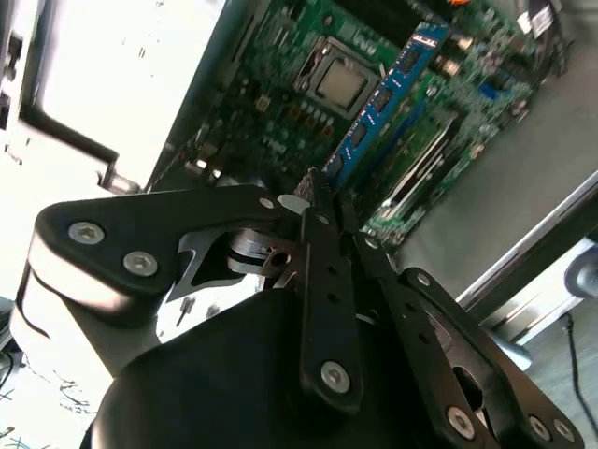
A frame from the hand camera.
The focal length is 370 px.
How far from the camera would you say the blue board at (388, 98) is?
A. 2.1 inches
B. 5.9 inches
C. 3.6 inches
B
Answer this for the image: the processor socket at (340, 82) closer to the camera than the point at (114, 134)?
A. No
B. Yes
A
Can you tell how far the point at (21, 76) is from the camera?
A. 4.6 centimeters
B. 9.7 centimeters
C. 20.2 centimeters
C
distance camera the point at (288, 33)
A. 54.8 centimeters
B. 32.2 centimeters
B
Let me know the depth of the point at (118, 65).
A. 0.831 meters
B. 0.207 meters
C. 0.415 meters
B
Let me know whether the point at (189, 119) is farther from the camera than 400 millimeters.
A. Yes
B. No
B
